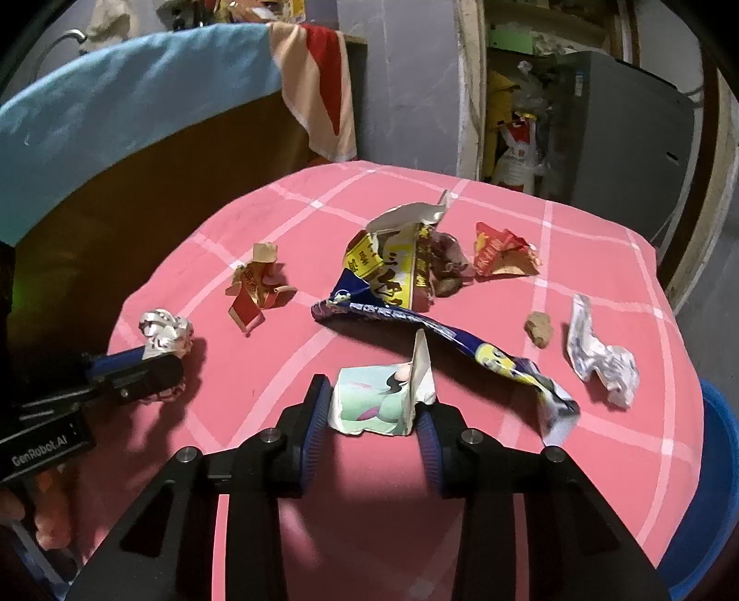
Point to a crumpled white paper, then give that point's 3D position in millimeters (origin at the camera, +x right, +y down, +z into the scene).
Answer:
[601, 356], at (123, 26, 109)

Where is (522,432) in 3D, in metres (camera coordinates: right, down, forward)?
(0.070, 0.055, 0.104)

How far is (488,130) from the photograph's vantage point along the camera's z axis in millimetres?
1154

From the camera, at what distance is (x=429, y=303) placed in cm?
16.7

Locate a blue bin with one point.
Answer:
(711,486)

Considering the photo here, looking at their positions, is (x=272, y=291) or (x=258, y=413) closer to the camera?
(x=258, y=413)

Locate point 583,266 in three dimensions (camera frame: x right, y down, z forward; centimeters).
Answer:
(18.2, -3.5, 18.4)

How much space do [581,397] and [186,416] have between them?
0.695 ft

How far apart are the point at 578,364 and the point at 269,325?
179 millimetres

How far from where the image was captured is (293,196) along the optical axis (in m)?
0.268

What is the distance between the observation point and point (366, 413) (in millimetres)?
113

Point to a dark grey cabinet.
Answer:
(628, 130)

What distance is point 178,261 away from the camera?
207mm

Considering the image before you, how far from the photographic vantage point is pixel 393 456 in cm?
10.7

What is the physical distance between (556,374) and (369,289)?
109 millimetres

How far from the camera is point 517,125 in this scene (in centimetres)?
105.8

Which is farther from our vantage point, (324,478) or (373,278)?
(373,278)

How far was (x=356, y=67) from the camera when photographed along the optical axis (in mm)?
474

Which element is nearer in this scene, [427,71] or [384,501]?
[384,501]

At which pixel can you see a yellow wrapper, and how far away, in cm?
(393,264), 15.6 cm

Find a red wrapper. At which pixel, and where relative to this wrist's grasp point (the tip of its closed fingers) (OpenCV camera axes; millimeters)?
[501,252], offset (89, -73, 42)

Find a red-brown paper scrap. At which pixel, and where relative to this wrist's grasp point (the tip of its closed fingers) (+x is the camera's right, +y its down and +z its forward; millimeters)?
(257,287), offset (-68, -49, 36)

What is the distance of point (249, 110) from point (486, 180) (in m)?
1.436
